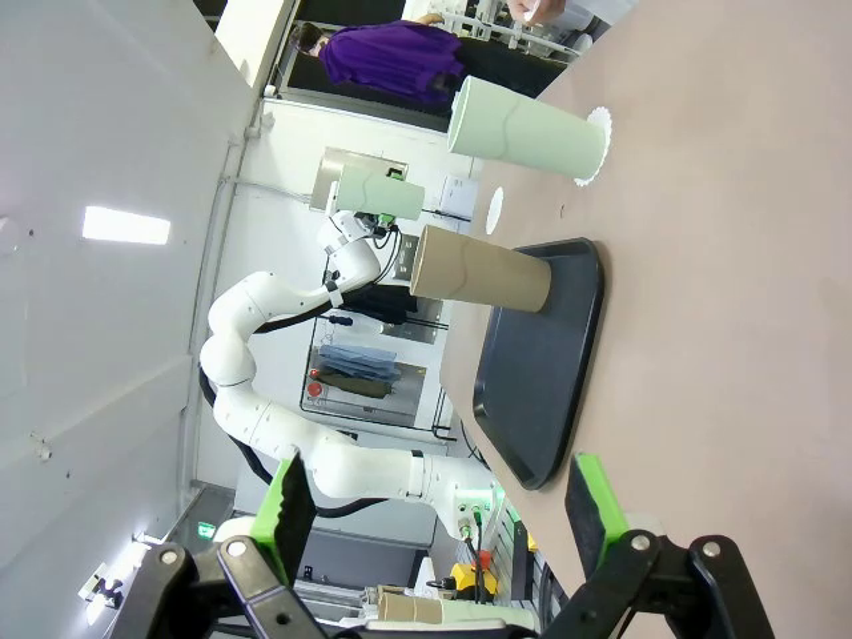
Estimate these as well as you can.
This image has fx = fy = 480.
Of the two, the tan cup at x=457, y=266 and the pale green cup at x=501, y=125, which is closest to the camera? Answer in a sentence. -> Of the tan cup at x=457, y=266 and the pale green cup at x=501, y=125, the camera is closer to the pale green cup.
